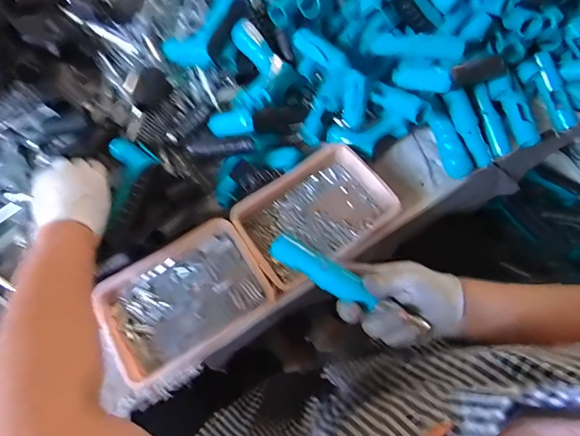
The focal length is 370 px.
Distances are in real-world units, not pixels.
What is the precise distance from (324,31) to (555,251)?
0.665m

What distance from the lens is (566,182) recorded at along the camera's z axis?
830mm

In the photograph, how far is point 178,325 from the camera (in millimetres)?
487

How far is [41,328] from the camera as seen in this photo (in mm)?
311

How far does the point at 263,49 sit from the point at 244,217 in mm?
254

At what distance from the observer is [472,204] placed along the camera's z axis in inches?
22.93

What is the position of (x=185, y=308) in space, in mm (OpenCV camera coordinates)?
(-140, 120, 496)

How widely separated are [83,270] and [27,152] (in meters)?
0.268

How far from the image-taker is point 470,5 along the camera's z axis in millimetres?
527

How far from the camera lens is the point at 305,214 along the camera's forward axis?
1.785ft

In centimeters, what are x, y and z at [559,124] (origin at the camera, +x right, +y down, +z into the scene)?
(41.9, -14.5, 57.9)

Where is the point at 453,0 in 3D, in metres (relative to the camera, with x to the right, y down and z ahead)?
(0.231, -0.306, 0.525)

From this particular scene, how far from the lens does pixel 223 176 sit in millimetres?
540

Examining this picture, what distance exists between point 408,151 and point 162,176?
37.5 centimetres

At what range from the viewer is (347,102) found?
21.67 inches

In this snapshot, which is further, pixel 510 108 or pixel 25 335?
pixel 510 108

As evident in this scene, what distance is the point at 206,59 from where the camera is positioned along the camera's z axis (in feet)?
1.921

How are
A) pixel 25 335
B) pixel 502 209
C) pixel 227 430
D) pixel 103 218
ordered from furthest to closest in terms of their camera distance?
pixel 502 209
pixel 227 430
pixel 103 218
pixel 25 335

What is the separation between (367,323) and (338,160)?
268mm

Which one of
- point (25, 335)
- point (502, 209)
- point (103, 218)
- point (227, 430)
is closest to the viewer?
point (25, 335)

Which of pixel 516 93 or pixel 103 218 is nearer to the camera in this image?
pixel 103 218

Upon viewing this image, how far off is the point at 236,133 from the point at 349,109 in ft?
0.567

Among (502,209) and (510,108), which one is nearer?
(510,108)
